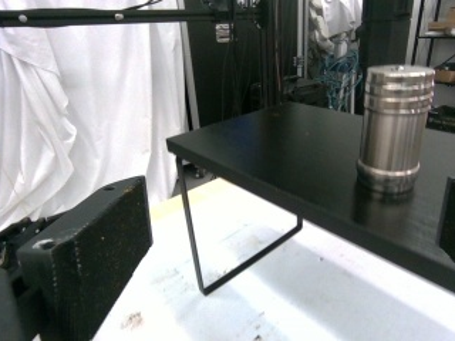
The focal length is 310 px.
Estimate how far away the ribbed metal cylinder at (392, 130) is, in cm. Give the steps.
Physical size ≈ 3.6 cm
Edges: (363, 127), (422, 134)
Size in pixels = √((422 - 363)² + (134 - 127)²) = 59 px
Distance = focal length · physical size / size in pixels = 310 · 3.6 / 59 = 18.9 cm
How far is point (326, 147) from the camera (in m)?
0.288
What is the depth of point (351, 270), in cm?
43.9
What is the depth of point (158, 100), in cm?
176.1
